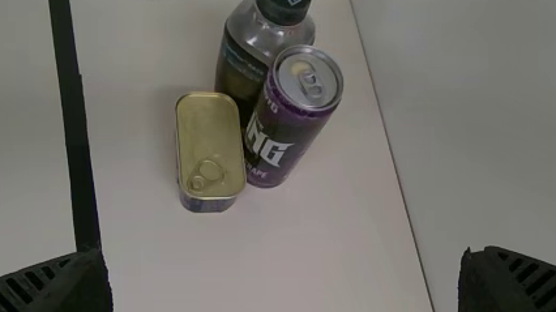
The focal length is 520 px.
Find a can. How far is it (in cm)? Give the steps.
Position in the image: (299, 99)
Opposite edges: (257, 103), (317, 132)
Span in pixels = sqrt((317 - 257)**2 + (132 - 103)**2) = 67 px
Physical span ~ 5.1 cm
Depth = focal length * physical span / span in pixels = 520 * 5.1 / 67 = 39.6 cm
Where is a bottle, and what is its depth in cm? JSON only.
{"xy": [270, 21], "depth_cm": 38.3}
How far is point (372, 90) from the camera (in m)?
0.580
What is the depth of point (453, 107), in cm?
46.6
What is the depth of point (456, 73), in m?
0.459
